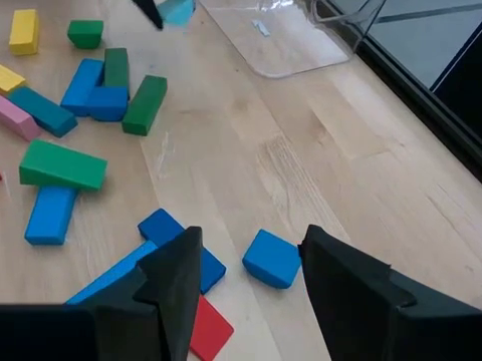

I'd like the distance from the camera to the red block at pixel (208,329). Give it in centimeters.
21.3 cm
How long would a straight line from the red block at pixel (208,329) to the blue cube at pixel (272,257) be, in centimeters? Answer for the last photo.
6.6 cm
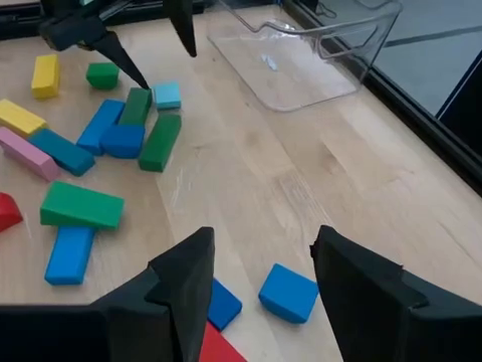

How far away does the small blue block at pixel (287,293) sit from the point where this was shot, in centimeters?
23.7 cm
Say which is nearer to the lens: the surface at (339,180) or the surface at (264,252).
the surface at (264,252)
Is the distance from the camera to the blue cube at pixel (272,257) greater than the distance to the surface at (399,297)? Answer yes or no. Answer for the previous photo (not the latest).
yes
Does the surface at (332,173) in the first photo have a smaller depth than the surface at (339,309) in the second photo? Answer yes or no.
no
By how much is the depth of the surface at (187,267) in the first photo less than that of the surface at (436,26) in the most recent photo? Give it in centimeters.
255.3 cm
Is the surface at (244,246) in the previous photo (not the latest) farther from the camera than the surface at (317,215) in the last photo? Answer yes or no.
no
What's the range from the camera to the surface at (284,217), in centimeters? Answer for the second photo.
30.2 cm
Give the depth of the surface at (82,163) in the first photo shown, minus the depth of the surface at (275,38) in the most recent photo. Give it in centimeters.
-25.7 cm
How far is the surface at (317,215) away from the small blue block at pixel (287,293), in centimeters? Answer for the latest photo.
9.2 cm
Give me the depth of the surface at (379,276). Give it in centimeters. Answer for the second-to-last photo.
7.2 cm
